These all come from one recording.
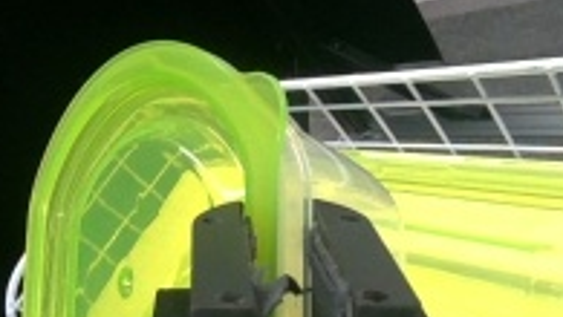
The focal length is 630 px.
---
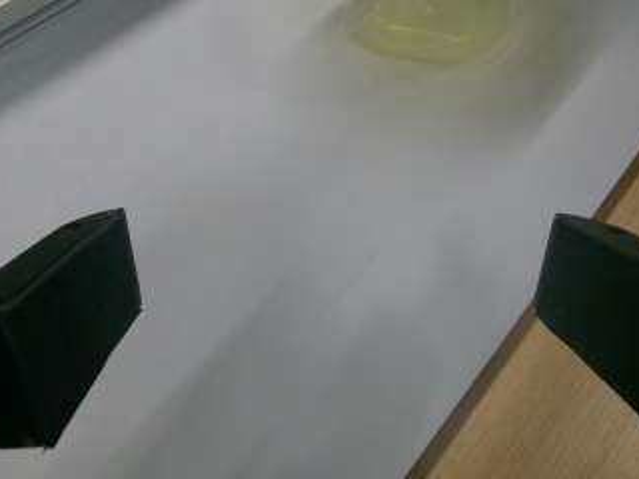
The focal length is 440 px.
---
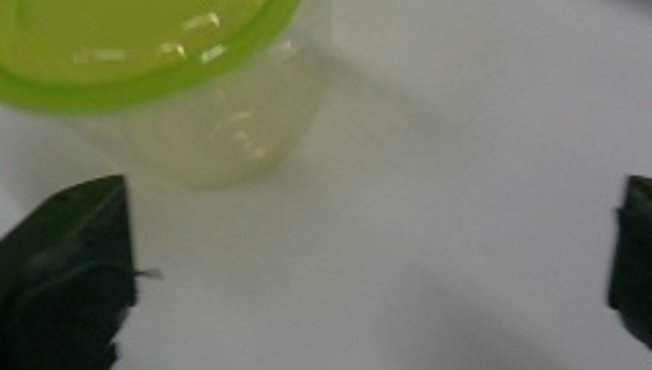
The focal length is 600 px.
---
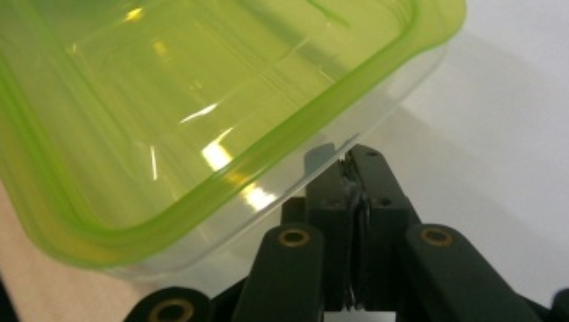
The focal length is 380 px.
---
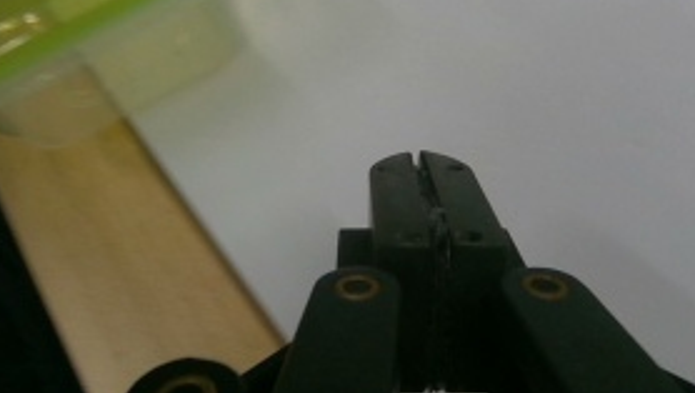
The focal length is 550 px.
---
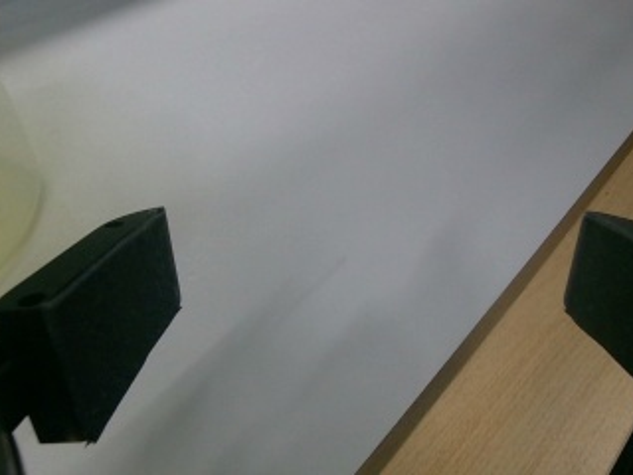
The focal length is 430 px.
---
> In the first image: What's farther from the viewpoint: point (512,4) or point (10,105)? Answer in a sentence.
In terms of distance to the camera, between point (512,4) and point (10,105) the larger belongs to point (512,4).
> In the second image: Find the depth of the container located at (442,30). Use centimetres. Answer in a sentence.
From where the picture was taken, the container located at (442,30) is about 19 centimeters away.
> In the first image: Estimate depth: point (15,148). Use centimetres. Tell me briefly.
The depth at point (15,148) is 115 centimeters.
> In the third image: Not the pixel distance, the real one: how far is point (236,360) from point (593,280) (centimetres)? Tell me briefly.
Straight-line distance, point (236,360) to point (593,280): 9 centimeters.
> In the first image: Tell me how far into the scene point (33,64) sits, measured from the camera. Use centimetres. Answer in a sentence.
By my estimate, point (33,64) is 117 centimeters from the camera.
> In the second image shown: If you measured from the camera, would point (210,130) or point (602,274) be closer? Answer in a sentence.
Comparing point (210,130) with point (602,274), the nearer to the camera is point (602,274).
